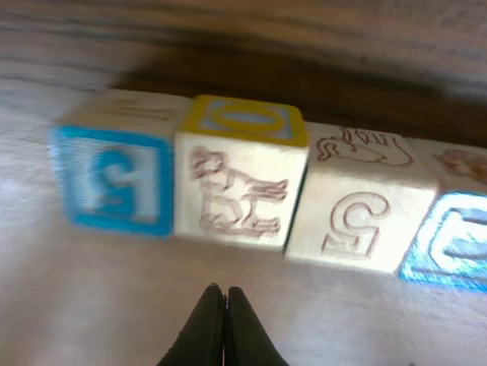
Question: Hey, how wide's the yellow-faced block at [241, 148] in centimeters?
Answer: 2.8 centimeters

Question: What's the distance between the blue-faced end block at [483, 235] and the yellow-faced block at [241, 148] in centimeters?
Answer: 6.0 centimeters

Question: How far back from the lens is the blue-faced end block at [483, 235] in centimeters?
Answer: 7.5 centimeters

